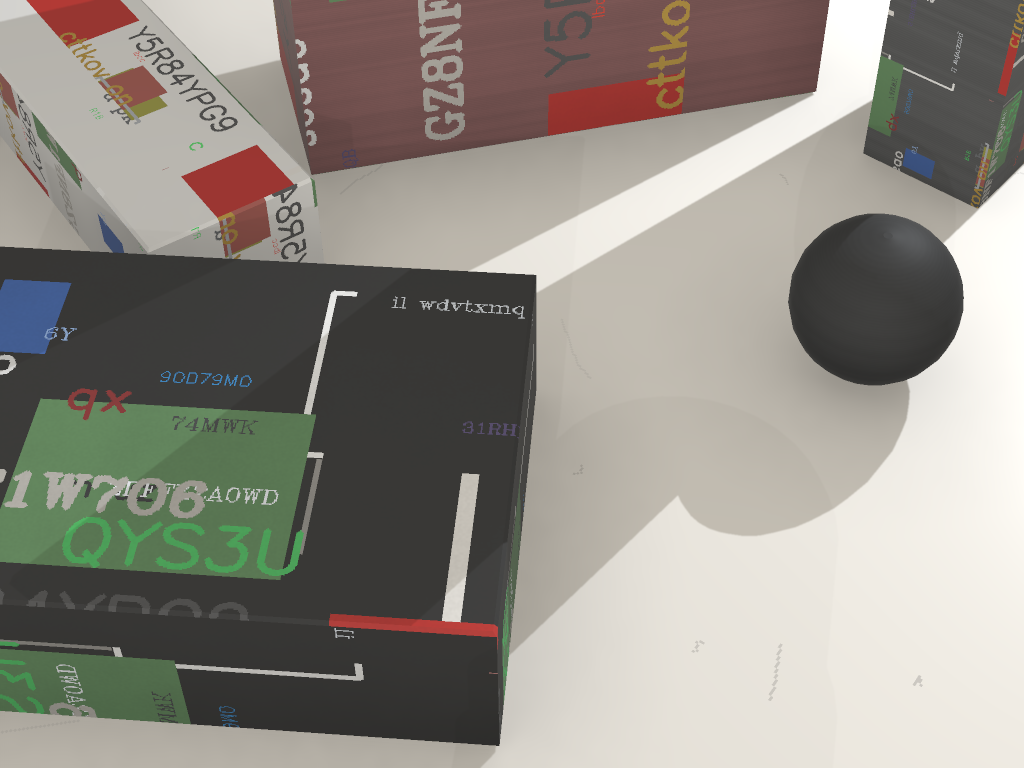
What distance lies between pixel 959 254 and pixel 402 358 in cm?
17.2

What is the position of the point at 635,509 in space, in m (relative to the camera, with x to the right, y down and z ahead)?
(0.030, 0.030, 0.417)

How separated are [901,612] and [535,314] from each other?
110 millimetres

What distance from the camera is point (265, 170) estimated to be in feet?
1.473

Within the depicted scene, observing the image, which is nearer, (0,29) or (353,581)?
(353,581)

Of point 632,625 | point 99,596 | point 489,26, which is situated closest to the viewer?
point 99,596

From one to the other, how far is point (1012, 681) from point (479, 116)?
0.722 ft

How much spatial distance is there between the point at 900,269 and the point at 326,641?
0.165 metres

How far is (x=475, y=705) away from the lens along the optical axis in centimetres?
36.2

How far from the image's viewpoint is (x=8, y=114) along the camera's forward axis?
49.3 centimetres

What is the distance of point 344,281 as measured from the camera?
41.2 cm

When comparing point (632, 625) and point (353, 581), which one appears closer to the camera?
point (353, 581)

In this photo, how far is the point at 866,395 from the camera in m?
0.442

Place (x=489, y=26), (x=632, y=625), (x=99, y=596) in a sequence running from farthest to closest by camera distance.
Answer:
(x=489, y=26) > (x=632, y=625) > (x=99, y=596)

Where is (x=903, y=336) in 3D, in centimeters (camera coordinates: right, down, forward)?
(9.3, -1.1, 41.6)

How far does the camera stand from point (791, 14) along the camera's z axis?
1.650ft

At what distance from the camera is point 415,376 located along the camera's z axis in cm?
39.0

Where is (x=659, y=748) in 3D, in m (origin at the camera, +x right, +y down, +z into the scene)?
(0.032, 0.078, 0.373)

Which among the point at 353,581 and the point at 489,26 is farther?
the point at 489,26

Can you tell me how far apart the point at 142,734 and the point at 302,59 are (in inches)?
7.53

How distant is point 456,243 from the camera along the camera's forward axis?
1.583ft

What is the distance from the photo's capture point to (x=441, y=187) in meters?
0.499
